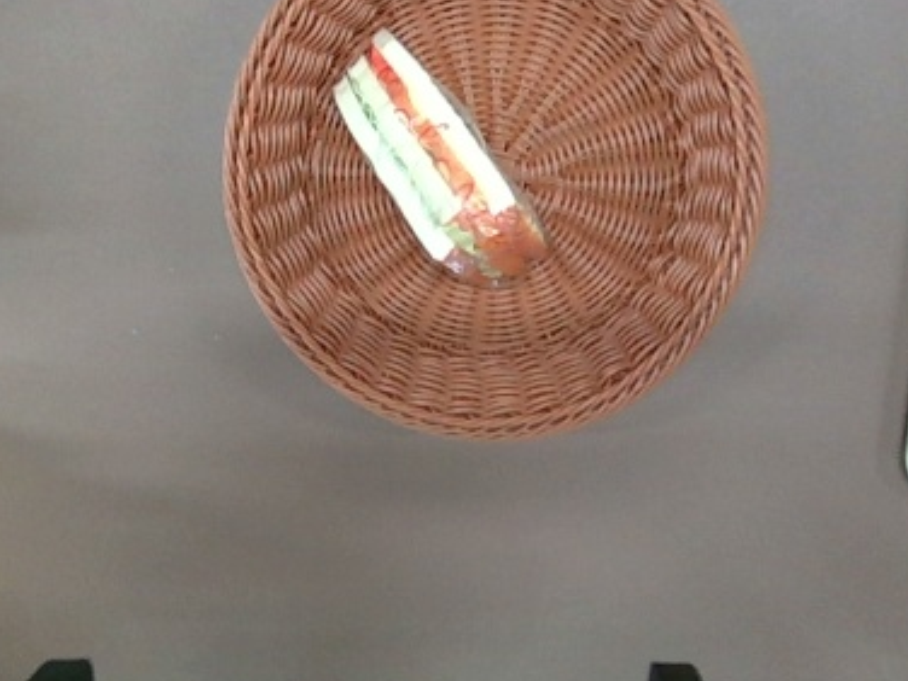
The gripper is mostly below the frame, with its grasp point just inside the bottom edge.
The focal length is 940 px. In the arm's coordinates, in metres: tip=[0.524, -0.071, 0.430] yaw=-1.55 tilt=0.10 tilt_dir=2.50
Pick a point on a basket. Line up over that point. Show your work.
Basket: at (636, 315)
Going straight down, the gripper lands at: (465, 297)
Error right in the image: about 0.101 m
Error up in the image: about -0.009 m
Image right, in the arm's axes = (cos(yaw), sin(yaw)) = (cos(-1.55), sin(-1.55)) = (0.021, -1.000)
Image up, in the arm's axes = (-sin(yaw), cos(yaw)) = (1.000, 0.021)
Move = error right * image right + error up * image up = 0.101 * (0.021, -1.000) + (-0.009) * (1.000, 0.021) = (-0.007, -0.101) m
Goal = tip + move = (0.524, -0.071) + (-0.007, -0.101) = (0.517, -0.172) m
Length of the move = sqrt((-0.007)^2 + (-0.101)^2) = 0.101 m
Lined up before moving (within 0.02 m)? 0.101 >= 0.02, so no
